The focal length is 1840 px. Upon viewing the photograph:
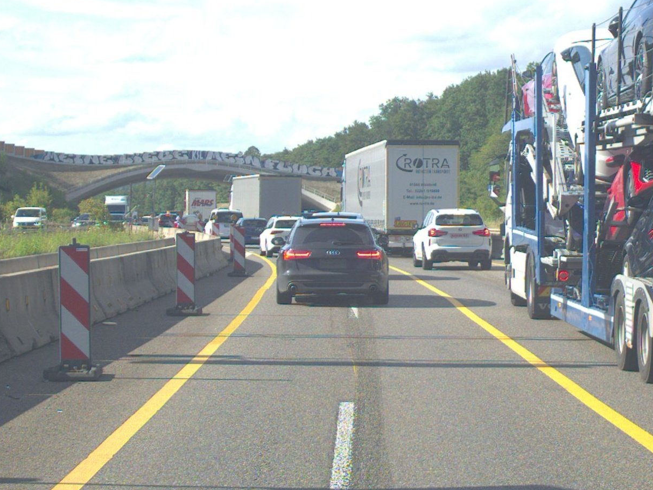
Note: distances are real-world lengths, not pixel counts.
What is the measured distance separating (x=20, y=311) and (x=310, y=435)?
16.1 feet

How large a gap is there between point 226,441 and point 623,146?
8919 mm

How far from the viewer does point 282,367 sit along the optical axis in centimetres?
1809

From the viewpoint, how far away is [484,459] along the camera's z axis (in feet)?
37.3

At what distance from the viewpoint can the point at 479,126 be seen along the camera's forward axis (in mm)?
63150

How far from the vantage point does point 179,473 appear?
1074 cm

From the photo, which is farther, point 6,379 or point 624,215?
point 624,215

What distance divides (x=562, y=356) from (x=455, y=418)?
623cm

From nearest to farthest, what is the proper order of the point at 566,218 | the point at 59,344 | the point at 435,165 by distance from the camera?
the point at 59,344 < the point at 566,218 < the point at 435,165

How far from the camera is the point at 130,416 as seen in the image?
13.7 m

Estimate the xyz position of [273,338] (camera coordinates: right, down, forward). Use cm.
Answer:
(-63, 111, 2194)

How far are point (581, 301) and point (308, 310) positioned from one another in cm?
680

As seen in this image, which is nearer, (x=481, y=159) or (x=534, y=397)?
(x=534, y=397)

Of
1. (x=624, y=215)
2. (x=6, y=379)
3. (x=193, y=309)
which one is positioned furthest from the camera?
(x=193, y=309)

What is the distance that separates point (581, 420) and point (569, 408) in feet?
2.82

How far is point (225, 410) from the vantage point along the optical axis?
1415cm

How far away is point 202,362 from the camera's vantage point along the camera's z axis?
1845 centimetres

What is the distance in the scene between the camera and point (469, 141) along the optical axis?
62970mm

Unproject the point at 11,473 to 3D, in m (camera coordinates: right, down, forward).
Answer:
(-1.83, 1.32, 10.77)

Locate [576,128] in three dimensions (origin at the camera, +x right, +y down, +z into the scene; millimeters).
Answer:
(3398, -1573, 24925)

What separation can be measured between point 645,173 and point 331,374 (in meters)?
4.77

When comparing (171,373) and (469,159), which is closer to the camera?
(171,373)

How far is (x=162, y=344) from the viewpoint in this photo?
68.8 ft
